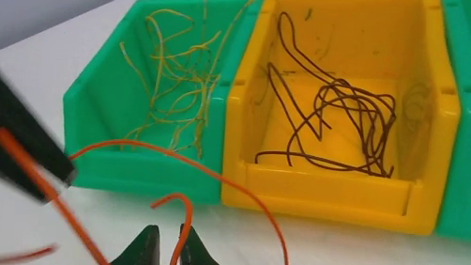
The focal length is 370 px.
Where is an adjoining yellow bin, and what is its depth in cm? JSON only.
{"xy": [377, 38], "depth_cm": 28.9}
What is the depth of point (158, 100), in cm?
35.8
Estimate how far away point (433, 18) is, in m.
0.234
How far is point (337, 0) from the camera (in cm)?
27.8
